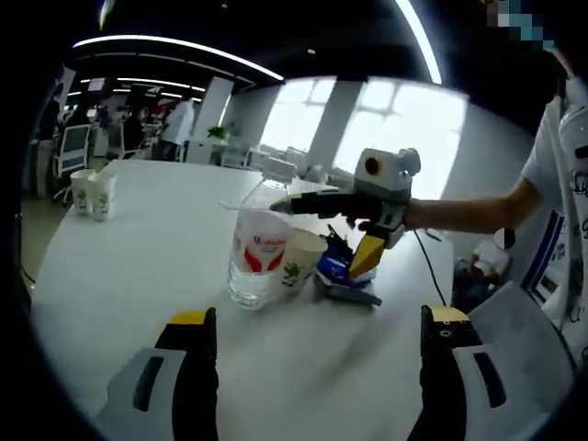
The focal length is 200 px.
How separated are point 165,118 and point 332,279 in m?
2.662

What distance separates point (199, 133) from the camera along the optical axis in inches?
163.24

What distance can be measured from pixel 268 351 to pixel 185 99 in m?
2.753

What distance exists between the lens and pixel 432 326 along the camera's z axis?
7.7 centimetres

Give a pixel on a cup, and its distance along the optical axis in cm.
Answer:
[300,260], 24.9 cm

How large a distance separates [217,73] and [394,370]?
6.044 metres

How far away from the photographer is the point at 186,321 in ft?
0.246

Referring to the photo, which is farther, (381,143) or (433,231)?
(381,143)

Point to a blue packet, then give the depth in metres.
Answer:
(342,271), 0.342 metres

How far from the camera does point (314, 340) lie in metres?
0.209

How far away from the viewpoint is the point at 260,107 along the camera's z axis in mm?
4170

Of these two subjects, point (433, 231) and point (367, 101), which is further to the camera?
point (367, 101)

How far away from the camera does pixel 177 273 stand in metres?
0.218

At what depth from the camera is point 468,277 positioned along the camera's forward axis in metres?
1.401

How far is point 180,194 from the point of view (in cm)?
45.5

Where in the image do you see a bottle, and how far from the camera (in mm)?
(257, 243), 180 mm

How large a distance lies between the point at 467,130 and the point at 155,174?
120.53 inches

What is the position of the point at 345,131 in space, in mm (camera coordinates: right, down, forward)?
(547, -1533, 2886)

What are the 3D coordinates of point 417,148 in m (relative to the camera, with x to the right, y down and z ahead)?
(1.426, -1.053, 2.221)
